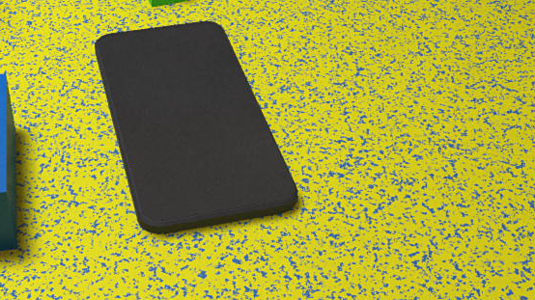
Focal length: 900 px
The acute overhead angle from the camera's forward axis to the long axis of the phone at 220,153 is 19°.
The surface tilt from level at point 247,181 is 0°.
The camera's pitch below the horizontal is 41°.
